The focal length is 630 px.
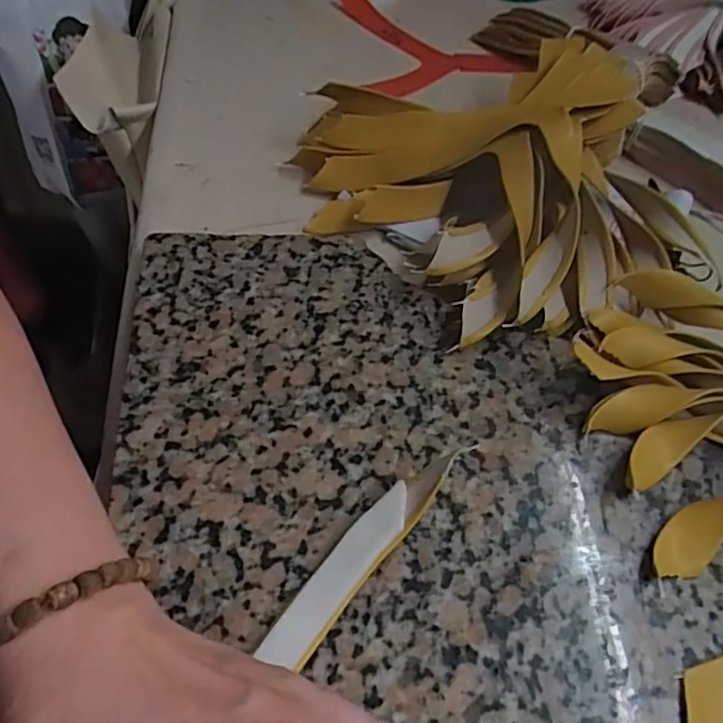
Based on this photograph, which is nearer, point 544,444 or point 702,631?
point 702,631

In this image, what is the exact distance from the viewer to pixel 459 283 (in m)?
0.374

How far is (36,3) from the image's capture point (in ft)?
2.005

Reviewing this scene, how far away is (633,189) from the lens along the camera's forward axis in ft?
1.406

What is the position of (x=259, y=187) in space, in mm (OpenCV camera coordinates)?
(-73, -125, 449)

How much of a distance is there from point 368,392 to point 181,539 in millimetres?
117

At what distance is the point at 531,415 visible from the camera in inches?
12.94

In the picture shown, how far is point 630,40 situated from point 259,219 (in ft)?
1.555

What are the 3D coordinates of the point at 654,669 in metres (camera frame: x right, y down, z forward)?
(0.120, 0.126, 0.256)

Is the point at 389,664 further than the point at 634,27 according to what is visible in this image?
No

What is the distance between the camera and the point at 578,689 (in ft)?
0.815

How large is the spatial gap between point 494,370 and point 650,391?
80mm

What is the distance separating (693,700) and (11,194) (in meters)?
0.923

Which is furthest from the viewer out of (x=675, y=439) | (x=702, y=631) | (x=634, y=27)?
(x=634, y=27)

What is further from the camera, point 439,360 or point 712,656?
point 439,360

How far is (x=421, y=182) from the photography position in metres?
0.423

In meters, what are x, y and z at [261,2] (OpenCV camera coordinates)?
(-0.102, -0.367, 0.639)

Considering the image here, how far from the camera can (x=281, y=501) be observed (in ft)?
0.931

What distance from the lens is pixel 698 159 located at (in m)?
0.488

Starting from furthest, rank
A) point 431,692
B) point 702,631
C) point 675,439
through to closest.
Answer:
point 675,439 → point 702,631 → point 431,692

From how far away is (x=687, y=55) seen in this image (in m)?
0.615

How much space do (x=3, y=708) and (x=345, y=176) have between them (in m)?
0.354
